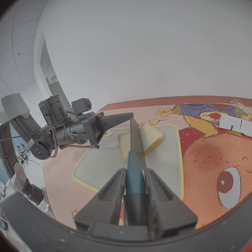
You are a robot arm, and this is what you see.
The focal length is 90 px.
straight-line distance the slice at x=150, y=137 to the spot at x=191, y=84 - 12.7 inches
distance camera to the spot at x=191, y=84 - 11.2 inches
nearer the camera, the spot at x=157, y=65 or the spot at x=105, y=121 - The spot at x=105, y=121
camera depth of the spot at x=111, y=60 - 16.6 inches
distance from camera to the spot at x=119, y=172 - 3.1 inches
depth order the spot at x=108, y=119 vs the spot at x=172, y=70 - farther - The spot at x=172, y=70
